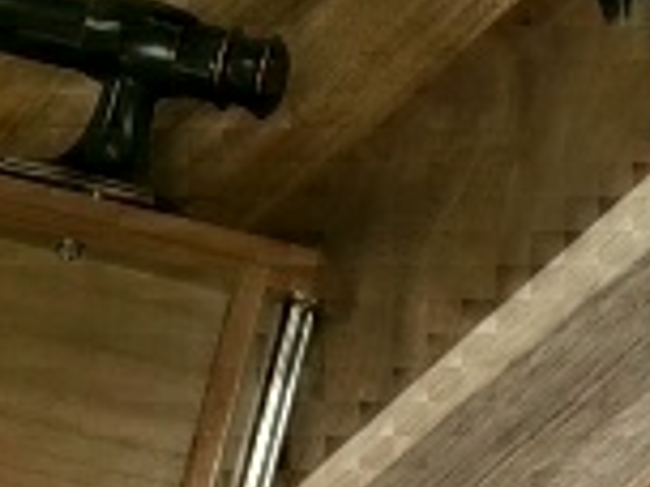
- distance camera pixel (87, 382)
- 420mm
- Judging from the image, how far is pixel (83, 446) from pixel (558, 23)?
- 206mm
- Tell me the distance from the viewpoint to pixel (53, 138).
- 452mm
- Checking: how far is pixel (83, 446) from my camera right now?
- 418mm
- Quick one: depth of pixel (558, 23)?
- 435mm
